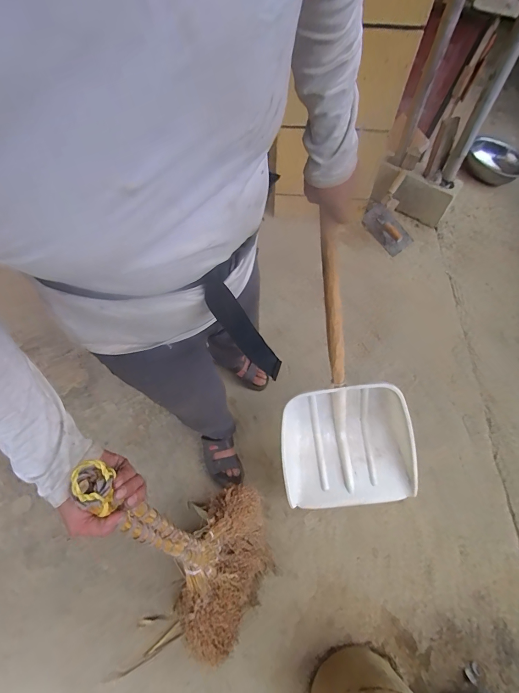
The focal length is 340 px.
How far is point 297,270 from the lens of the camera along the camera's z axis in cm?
147.3

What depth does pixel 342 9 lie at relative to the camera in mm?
348

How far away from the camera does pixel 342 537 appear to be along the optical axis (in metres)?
1.05

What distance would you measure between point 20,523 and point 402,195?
2.00m

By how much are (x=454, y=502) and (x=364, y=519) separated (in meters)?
0.30

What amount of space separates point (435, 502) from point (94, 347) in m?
1.12

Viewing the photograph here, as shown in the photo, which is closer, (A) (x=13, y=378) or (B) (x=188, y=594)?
(A) (x=13, y=378)

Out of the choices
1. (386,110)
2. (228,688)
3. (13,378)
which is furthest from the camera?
(386,110)

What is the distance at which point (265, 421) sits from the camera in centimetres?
122.0

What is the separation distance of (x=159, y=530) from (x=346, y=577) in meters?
0.73

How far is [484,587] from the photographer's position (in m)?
0.99

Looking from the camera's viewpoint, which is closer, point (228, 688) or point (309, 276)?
point (228, 688)

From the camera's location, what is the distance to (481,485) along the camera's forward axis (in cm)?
110.4

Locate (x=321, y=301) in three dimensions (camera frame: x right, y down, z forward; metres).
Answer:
(0.259, -0.189, 1.441)

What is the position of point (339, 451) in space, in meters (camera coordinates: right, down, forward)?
(0.240, 0.312, 1.024)

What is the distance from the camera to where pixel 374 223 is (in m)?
1.61

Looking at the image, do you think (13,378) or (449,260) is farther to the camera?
(449,260)

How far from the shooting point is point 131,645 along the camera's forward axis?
95.8cm

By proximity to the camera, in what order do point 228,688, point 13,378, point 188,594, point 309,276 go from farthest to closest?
point 309,276 → point 228,688 → point 188,594 → point 13,378

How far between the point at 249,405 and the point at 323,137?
3.014 ft

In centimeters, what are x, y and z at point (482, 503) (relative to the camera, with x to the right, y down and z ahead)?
(70.2, 49.6, 108.5)

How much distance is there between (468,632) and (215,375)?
3.298 feet

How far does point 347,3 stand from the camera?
346 mm
